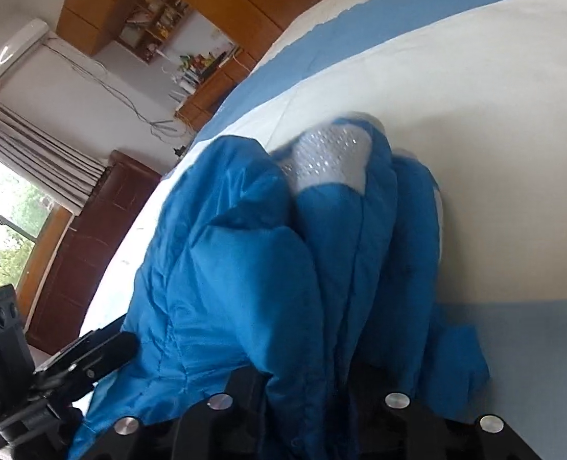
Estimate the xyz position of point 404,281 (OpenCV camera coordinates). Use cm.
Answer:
(4.6, 1.9, 11.4)

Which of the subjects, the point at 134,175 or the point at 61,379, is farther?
the point at 134,175

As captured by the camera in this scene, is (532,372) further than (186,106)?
No

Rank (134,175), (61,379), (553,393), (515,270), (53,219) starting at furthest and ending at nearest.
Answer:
1. (134,175)
2. (53,219)
3. (61,379)
4. (515,270)
5. (553,393)

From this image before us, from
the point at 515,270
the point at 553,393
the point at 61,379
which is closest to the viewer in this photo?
the point at 553,393

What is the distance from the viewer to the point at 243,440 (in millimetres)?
64

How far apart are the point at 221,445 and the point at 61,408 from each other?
21.7cm

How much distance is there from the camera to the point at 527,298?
4.11 inches

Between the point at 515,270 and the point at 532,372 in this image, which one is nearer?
the point at 532,372

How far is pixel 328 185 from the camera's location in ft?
0.388

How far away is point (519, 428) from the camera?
0.255ft

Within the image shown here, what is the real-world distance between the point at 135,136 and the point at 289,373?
2959 mm

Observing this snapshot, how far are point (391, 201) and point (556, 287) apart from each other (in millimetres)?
84

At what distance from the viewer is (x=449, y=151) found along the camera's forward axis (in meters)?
0.180

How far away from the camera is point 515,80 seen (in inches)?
6.47

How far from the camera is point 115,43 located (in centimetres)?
246.3

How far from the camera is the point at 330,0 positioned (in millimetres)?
789

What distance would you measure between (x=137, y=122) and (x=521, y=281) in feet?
10.007

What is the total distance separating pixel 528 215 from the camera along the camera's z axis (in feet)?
0.399

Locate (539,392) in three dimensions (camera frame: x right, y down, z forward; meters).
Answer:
(0.098, 0.060, 0.080)

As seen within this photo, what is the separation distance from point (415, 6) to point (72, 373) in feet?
1.902

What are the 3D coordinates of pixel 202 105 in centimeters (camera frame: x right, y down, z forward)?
(-74.8, -114.8, 268.7)

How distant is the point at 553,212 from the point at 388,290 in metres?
0.095
